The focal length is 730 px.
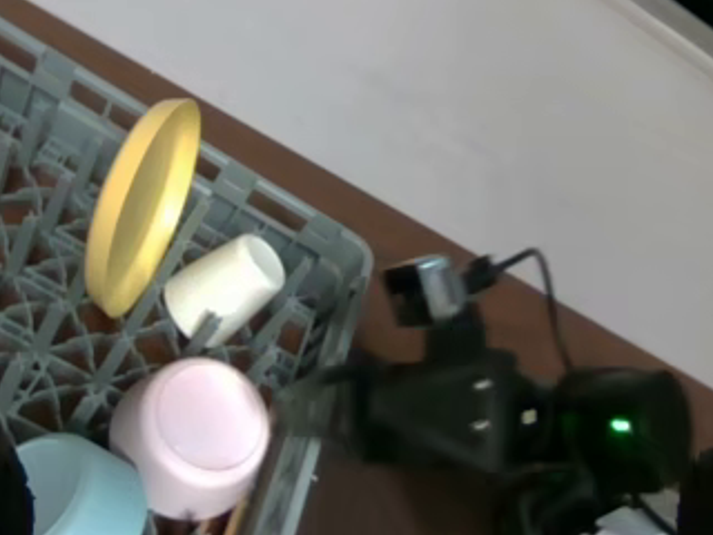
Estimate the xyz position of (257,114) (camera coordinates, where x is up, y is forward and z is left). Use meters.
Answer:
(0.183, 0.856, 0.118)

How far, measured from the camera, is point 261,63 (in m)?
0.805

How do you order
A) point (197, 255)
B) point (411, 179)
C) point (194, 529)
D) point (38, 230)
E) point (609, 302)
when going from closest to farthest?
point (194, 529)
point (38, 230)
point (197, 255)
point (411, 179)
point (609, 302)

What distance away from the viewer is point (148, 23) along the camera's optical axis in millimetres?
791

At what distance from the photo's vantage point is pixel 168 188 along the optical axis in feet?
2.066

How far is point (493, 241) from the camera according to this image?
3.065 feet

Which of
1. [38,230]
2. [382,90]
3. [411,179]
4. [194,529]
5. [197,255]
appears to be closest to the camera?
[194,529]

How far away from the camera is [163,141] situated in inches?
21.48

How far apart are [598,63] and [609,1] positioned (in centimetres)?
6.8

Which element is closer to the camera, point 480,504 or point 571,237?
point 480,504

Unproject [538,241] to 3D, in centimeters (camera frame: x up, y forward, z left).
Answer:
(3.4, 92.2, -23.0)

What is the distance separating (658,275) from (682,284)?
0.112 ft

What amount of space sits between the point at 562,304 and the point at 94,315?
24.69 inches

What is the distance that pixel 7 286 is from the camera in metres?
0.595

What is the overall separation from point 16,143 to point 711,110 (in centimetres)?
70.0

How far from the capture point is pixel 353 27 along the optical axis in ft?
2.478

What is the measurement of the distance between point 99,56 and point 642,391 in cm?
67.1

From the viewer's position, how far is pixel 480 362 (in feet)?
1.284

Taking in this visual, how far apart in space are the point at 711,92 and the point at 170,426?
0.621 meters

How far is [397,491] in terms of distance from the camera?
27.22 inches

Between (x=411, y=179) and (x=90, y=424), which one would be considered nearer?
(x=90, y=424)

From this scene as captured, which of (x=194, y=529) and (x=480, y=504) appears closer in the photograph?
(x=194, y=529)

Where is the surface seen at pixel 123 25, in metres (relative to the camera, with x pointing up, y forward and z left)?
(0.273, 0.799, 0.263)
